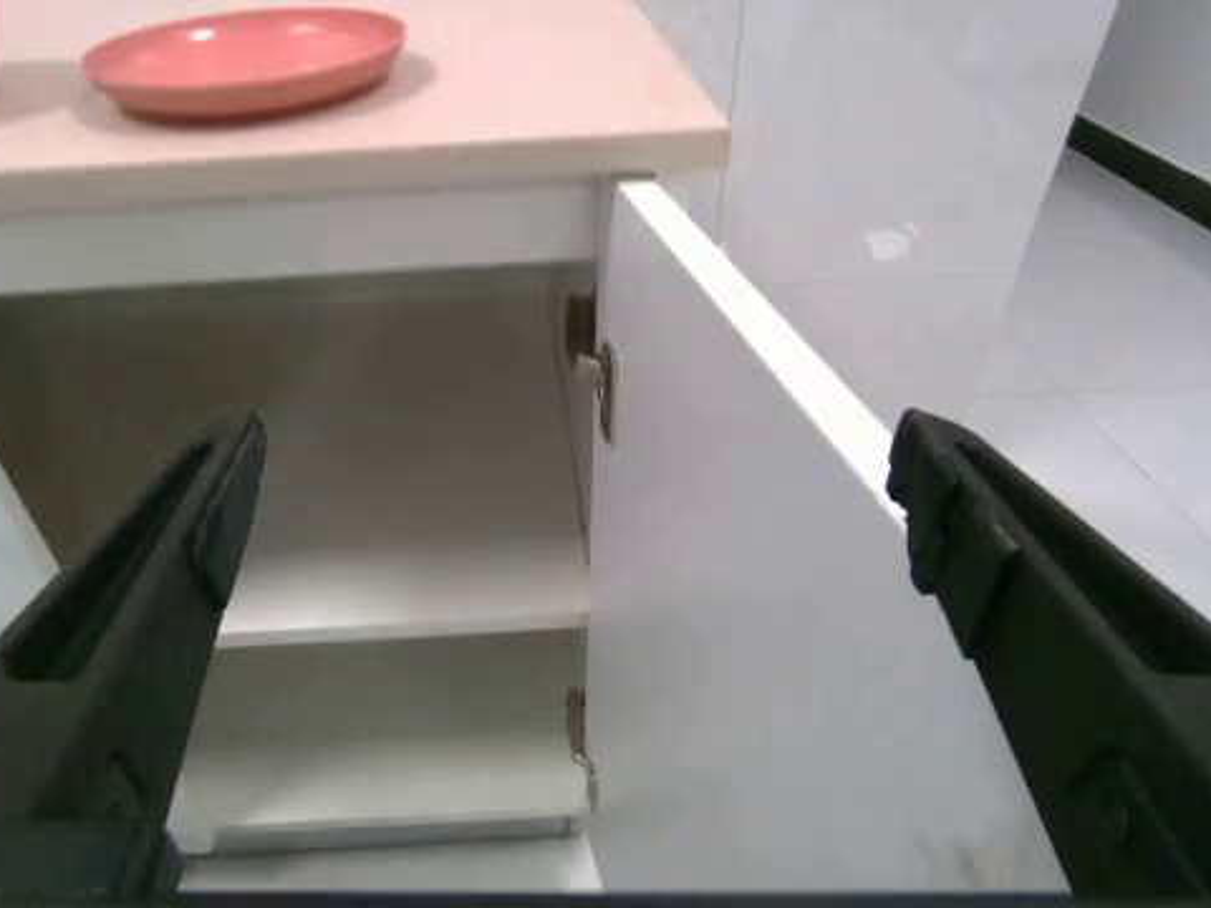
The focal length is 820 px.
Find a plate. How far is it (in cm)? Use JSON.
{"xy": [245, 56], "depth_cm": 47.5}
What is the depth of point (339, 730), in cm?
83.2
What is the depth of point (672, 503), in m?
0.37
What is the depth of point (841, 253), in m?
1.05
